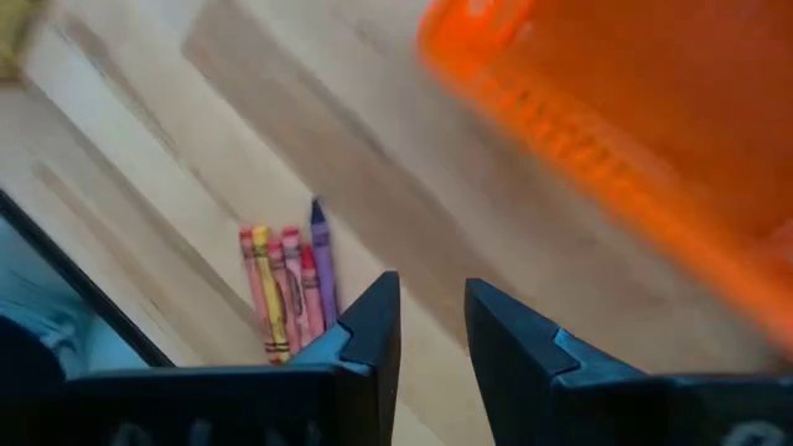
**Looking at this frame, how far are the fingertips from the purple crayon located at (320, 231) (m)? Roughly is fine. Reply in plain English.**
Straight-line range from the fingertips to the purple crayon located at (320, 231): 0.11 m.

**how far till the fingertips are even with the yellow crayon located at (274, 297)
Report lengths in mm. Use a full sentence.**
Along the gripper's pointing direction, the yellow crayon located at (274, 297) lies ahead of the fingertips by 98 mm.

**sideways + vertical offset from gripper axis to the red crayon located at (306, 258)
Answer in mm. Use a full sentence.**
The in-plane displacement from the gripper axis to the red crayon located at (306, 258) amounts to 62 mm left and 36 mm down.

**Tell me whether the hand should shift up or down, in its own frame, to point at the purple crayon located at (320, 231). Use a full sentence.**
In the gripper frame, pointing straight at the purple crayon located at (320, 231) requires the gripper to move down.

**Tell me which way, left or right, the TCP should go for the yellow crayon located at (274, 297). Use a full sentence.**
In this image, the yellow crayon located at (274, 297) sits on the gripper's left.

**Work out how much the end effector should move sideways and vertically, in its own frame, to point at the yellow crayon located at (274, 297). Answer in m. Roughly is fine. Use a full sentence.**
Aligning the claw with the yellow crayon located at (274, 297) in the gripper frame takes 0.08 m left and 0.06 m down.

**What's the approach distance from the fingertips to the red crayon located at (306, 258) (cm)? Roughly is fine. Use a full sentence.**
To be level with the red crayon located at (306, 258), the gripper must still advance 10 cm.

